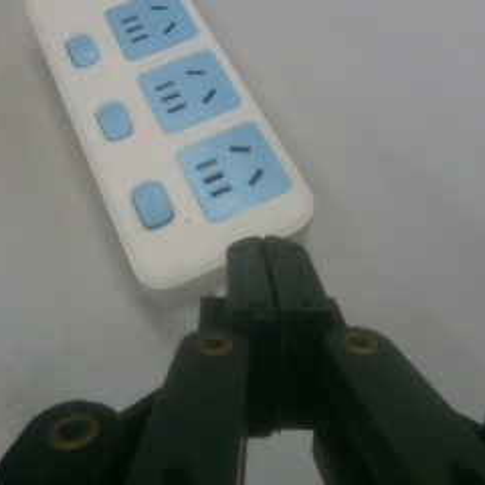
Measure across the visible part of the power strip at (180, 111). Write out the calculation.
Physical size: about 6.9 cm
Opposite edges: (86, 152), (244, 85)
Size in pixels = sqrt((244 - 86)^2 + (152 - 85)^2) = 172 px
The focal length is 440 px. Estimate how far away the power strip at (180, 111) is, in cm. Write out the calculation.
Depth = focal length * physical size / size in pixels = 440 * 6.9 / 172 = 17.7 cm
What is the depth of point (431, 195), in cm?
19.1
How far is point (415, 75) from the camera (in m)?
0.213
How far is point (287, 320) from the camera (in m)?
0.076
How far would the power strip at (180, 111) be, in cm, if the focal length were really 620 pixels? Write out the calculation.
Depth = focal length * physical size / size in pixels = 620 * 6.9 / 172 = 24.9 cm
